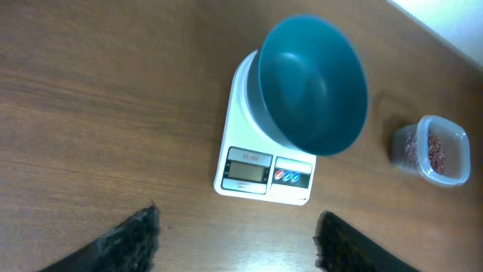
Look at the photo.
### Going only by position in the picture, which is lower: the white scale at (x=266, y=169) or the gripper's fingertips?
the gripper's fingertips

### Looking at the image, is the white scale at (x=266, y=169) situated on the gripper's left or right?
right

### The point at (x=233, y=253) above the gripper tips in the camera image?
nope

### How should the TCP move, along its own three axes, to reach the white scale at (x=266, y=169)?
3.4 cm to the right, 11.8 cm down, 21.3 cm forward

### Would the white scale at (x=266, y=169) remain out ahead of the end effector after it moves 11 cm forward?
yep

